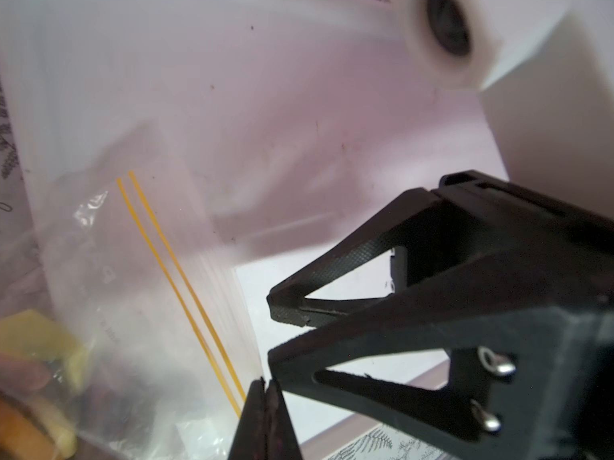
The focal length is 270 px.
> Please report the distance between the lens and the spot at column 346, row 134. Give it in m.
0.169 m
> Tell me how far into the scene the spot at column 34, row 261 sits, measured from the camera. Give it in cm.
9.0 cm
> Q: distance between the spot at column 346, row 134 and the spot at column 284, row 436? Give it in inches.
5.8 in
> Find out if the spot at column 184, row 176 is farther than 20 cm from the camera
No
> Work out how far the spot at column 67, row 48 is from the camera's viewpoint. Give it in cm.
8.9 cm
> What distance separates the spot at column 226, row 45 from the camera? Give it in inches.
4.8 in
